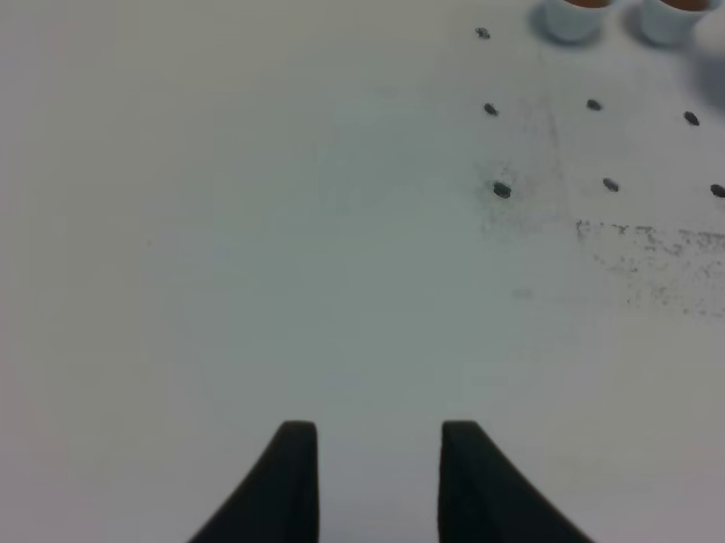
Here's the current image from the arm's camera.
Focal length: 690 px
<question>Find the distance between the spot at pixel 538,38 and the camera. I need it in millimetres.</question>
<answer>538 millimetres.</answer>
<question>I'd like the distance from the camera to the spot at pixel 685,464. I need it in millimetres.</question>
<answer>371 millimetres.</answer>
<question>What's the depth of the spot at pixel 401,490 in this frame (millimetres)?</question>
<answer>346 millimetres.</answer>
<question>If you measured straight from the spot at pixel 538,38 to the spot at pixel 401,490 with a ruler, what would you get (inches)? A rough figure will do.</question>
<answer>14 inches.</answer>
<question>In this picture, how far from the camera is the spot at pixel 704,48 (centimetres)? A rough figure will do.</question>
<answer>55 centimetres.</answer>
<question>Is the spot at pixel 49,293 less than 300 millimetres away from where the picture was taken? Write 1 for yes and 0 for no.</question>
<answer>0</answer>
